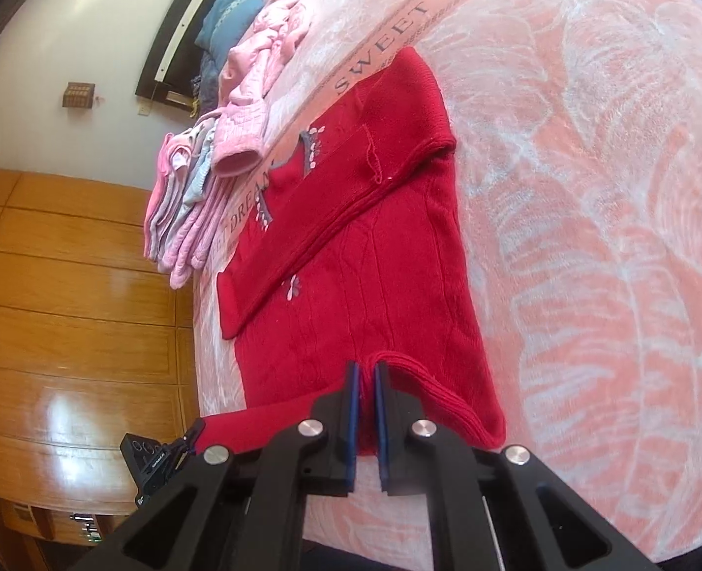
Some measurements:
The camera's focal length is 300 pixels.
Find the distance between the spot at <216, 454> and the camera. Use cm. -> 6.4
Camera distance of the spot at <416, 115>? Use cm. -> 23.2
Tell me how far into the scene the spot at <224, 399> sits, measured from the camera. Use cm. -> 53.8
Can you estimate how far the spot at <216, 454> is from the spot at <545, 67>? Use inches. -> 11.6
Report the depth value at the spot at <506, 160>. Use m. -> 0.180
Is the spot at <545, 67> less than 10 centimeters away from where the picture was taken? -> no
